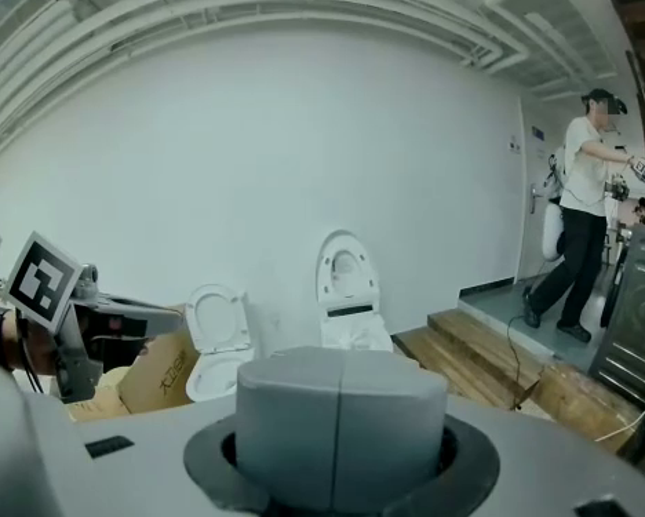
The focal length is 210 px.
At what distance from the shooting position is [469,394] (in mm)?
893

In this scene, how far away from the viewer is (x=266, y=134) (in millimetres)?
1258

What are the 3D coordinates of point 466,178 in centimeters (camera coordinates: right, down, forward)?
(120.4, -71.6, 150.8)

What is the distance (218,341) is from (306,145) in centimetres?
136.2

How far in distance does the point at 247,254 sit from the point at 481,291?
2151 mm

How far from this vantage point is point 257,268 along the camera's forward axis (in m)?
1.412

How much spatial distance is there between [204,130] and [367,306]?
1.580 metres

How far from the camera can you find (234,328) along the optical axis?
1.186 m

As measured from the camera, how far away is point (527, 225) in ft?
5.573

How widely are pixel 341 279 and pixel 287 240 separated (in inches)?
17.51

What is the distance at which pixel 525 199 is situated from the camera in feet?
5.369

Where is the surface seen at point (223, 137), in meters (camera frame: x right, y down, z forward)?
(-0.637, -0.784, 1.219)

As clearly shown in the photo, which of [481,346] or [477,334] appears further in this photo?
[477,334]

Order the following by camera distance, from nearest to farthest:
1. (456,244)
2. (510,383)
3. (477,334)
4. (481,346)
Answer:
(510,383) < (481,346) < (477,334) < (456,244)

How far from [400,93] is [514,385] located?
2.117 m

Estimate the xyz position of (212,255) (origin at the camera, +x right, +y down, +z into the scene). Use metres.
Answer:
(-0.743, -0.029, 1.355)

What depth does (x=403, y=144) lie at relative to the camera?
1.391 m

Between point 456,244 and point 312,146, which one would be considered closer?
point 312,146

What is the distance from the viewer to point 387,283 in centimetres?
157.4

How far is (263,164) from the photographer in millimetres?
1297

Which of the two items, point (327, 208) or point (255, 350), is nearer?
point (255, 350)

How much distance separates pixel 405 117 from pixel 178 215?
173.2 centimetres

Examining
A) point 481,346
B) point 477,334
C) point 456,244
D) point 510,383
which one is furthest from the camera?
point 456,244
